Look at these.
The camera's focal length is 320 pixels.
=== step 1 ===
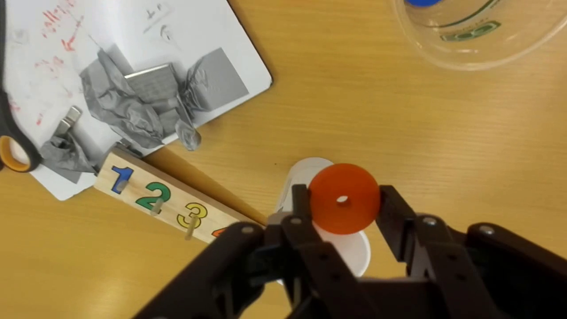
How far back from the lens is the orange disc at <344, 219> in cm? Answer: Around 15.9 centimetres.
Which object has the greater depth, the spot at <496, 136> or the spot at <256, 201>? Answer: The spot at <256, 201> sits farther back.
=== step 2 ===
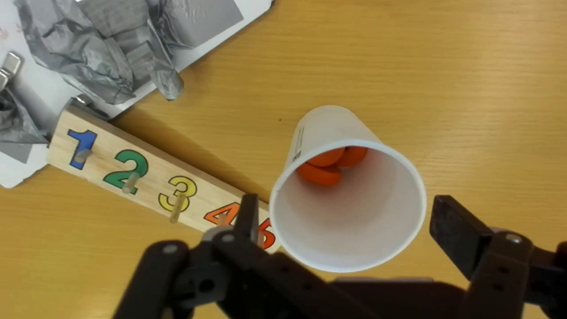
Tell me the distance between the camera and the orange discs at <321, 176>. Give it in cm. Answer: About 26.0 centimetres from the camera.
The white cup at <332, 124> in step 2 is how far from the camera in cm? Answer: It's roughly 20.0 centimetres from the lens.
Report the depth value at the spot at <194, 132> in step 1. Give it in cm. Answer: I'd estimate 29.8 centimetres.
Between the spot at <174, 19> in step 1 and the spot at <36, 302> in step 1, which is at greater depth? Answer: It's the spot at <36, 302> in step 1.
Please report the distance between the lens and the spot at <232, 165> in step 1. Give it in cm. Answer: That's 34.8 centimetres.
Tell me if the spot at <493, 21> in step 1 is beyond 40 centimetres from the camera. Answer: nope
